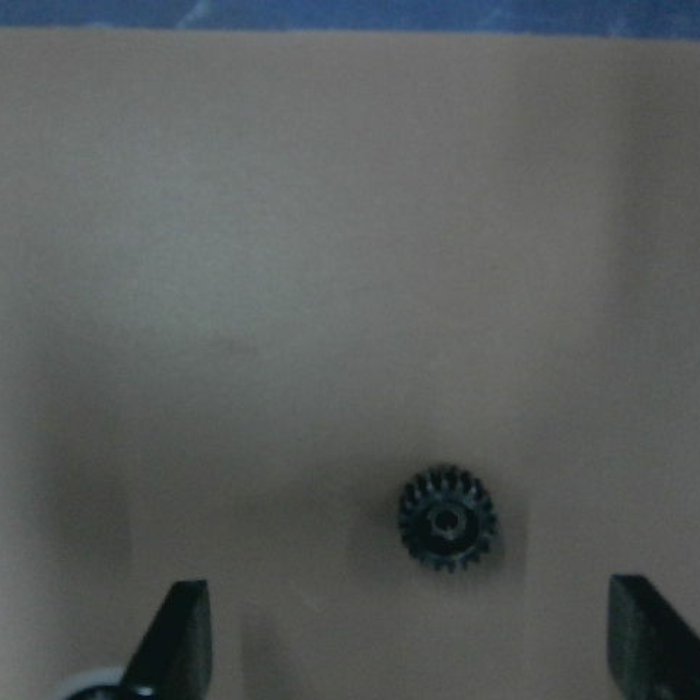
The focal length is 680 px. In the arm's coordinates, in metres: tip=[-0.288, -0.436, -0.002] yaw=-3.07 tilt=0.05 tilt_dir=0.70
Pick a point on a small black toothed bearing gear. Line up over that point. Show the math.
Small black toothed bearing gear: at (449, 516)
Where the gripper would land: (404, 584)
Gap right in the picture ≈ 0.010 m
Gap up in the picture ≈ 0.018 m
Picture right, in the arm's axes = (cos(yaw), sin(yaw)) = (cos(-3.07), sin(-3.07)) = (-0.997, -0.072)
Picture up, in the arm's axes = (-sin(yaw), cos(yaw)) = (0.072, -0.997)
Move = gap right × picture right + gap up × picture up = 0.010 × (-0.997, -0.072) + 0.018 × (0.072, -0.997) = (-0.009, -0.019) m
New position = tip + move = (-0.288, -0.436) + (-0.009, -0.019) = (-0.297, -0.455) m
Length of the move = √((-0.009)² + (-0.019)²) = 0.021 m
Lined up before moving (within 0.02 m)? 0.021 ≥ 0.02, so no
